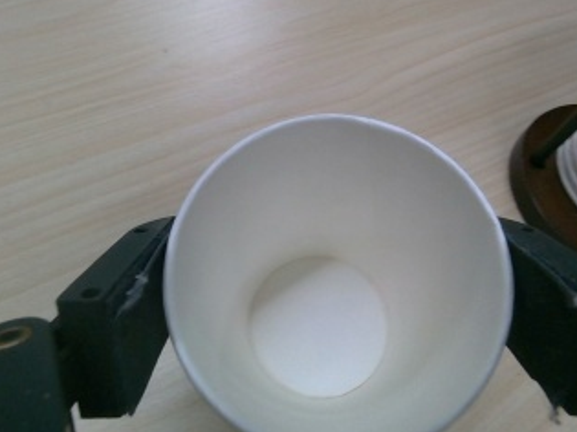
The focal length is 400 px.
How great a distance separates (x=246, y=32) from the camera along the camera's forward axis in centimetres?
23.7

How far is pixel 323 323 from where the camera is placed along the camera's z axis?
0.14 meters

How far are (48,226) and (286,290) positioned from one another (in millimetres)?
106

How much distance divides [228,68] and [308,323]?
15.1cm

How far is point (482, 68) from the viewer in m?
0.24

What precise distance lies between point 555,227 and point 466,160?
2.07 inches

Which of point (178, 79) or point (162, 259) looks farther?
point (178, 79)

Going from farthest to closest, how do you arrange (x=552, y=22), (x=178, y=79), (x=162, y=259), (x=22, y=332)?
1. (x=552, y=22)
2. (x=178, y=79)
3. (x=162, y=259)
4. (x=22, y=332)

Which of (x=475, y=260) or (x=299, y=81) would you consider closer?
(x=475, y=260)

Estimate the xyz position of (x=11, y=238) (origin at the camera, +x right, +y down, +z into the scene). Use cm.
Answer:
(-11.4, 0.9, 16.4)

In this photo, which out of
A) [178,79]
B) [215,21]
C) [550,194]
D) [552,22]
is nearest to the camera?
[550,194]

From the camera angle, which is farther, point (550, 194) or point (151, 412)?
point (550, 194)

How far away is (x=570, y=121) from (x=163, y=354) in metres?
0.19

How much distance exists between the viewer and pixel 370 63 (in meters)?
0.23

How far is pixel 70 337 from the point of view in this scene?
0.210 feet

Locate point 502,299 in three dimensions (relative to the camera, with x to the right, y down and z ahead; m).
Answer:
(0.043, 0.017, 0.079)

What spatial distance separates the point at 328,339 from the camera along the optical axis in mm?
133

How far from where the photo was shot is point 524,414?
0.493ft

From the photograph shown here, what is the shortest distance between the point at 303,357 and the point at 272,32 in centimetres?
19.2

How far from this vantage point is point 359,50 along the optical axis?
0.782 ft

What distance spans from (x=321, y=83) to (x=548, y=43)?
0.16 m

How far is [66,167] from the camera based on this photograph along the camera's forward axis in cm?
18.2

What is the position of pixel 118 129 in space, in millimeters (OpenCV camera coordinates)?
(-84, -43, 195)
